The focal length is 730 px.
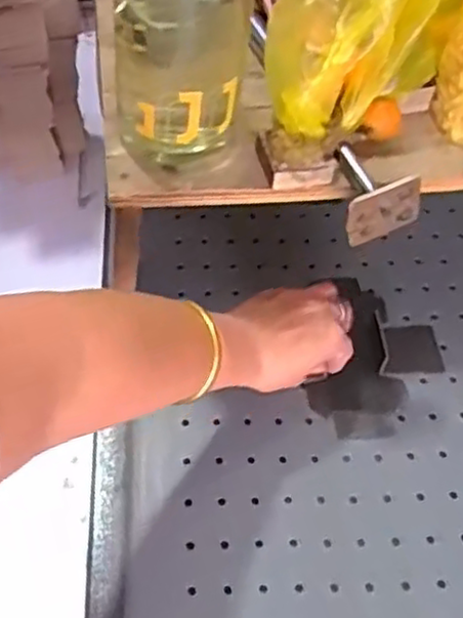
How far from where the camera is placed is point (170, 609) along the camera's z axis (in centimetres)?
52.6

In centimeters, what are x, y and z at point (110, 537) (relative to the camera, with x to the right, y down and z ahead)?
(-9.2, 16.9, 55.8)

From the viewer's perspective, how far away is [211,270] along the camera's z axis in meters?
0.695

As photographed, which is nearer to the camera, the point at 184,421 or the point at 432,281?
the point at 184,421

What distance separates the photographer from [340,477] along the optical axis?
1.930 ft

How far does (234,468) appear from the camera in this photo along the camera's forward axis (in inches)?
22.98

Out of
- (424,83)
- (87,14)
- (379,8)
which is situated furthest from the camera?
(87,14)

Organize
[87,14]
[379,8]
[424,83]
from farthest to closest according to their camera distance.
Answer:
[87,14] > [424,83] > [379,8]

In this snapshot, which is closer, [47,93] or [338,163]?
[338,163]

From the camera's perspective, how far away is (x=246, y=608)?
1.731 feet

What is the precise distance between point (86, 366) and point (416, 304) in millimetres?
429

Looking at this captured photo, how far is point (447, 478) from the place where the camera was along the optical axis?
59.4cm

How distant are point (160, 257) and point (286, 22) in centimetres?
25.4

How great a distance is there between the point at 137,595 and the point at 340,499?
0.544 ft

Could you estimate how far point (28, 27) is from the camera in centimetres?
60.4

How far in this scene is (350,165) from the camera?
515 mm

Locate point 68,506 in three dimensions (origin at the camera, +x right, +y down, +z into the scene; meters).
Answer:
(-0.126, 0.150, 0.566)

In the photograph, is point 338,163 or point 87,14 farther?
point 87,14

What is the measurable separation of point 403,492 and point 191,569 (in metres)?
0.171

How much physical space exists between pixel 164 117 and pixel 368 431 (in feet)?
0.979

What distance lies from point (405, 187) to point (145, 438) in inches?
11.02

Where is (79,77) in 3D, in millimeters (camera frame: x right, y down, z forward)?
(-155, -237, 718)

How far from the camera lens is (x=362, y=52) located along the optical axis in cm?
49.5
